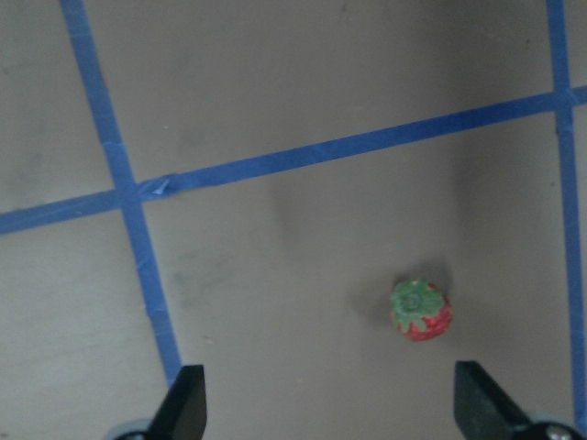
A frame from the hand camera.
Prompt: Would the strawberry make it through a 4 cm-wide passage?
Response: Yes

